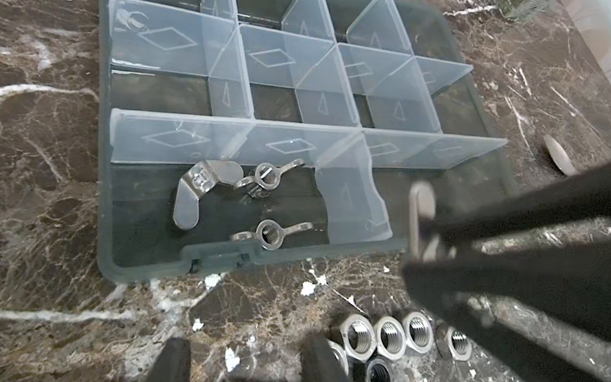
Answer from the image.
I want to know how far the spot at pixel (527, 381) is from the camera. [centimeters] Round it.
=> Approx. 13 cm
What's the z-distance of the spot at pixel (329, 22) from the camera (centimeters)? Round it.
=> Approx. 26 cm
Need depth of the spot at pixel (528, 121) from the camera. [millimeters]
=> Approx. 471 mm
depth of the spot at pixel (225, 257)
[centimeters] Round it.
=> Approx. 18 cm
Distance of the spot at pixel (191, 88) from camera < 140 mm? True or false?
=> False
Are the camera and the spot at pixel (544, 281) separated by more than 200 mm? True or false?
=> False
